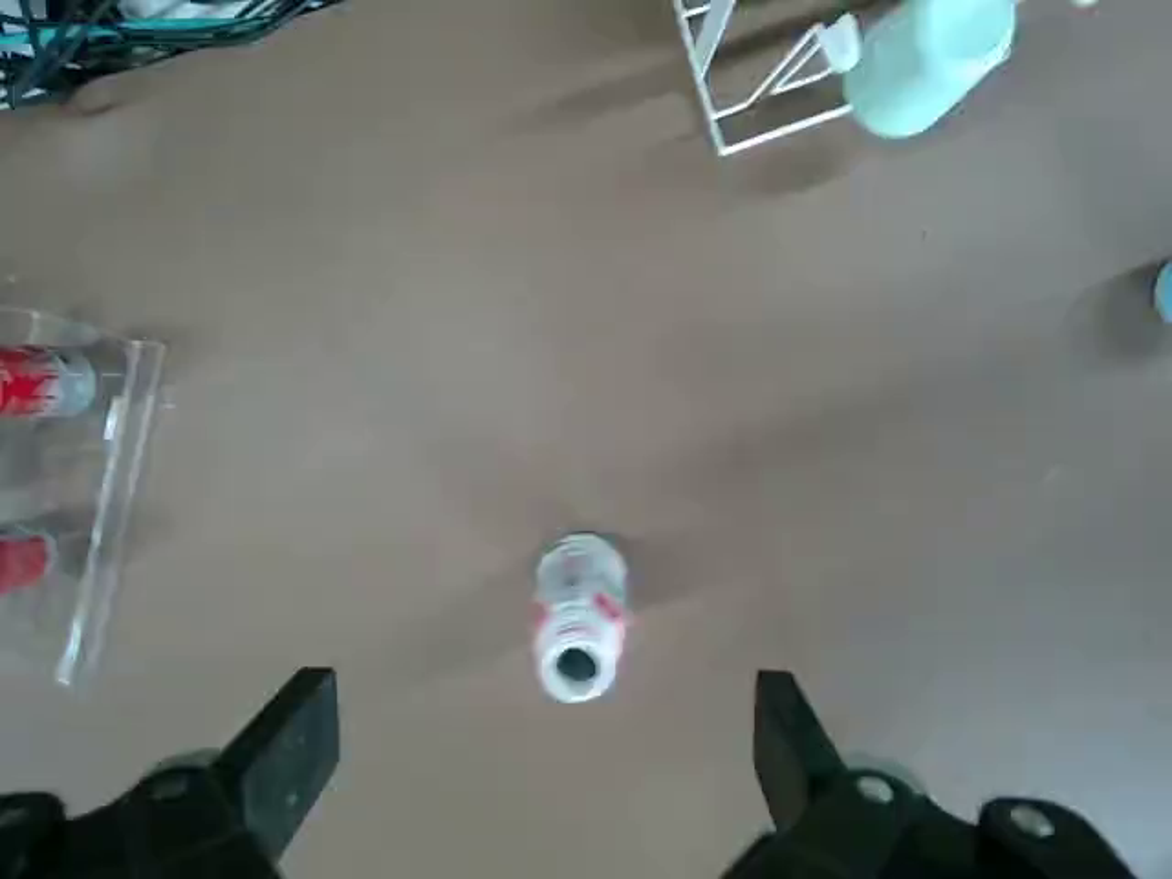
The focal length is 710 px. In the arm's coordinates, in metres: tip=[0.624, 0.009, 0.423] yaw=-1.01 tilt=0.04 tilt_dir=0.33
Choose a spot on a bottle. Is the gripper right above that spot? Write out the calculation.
Bottle: pixel (581, 618)
Spot straight below the gripper: (583, 465)
Offset right in the picture ≈ 0.000 m
Offset up in the picture ≈ -0.075 m
Picture right, in the arm's axes = (cos(yaw), sin(yaw)) = (cos(-1.01), sin(-1.01)) = (0.532, -0.847)
Picture up, in the arm's axes = (-sin(yaw), cos(yaw)) = (0.847, 0.532)
Move = offset right × picture right + offset up × picture up = 0.000 × (0.532, -0.847) + (-0.075) × (0.847, 0.532) = (-0.064, -0.040) m
Target = tip + move = (0.624, 0.009) + (-0.064, -0.040) = (0.560, -0.031) m
Distance to move = √((-0.064)² + (-0.040)²) = 0.075 m
Lined up (within 0.02 m)? 0.075 ≥ 0.02, so no
